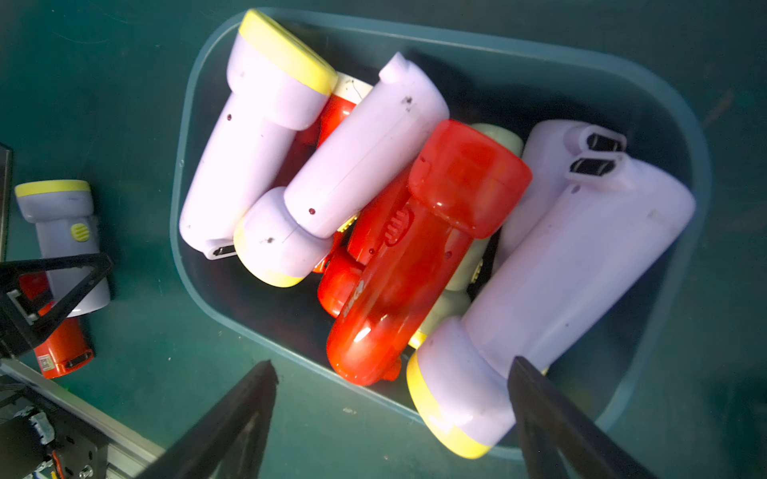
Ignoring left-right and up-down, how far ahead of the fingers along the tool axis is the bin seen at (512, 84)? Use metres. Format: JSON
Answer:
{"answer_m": 0.081}
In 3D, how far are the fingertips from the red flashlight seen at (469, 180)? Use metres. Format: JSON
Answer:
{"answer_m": 0.076}
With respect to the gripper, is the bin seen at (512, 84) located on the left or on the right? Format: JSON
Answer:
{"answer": "right"}
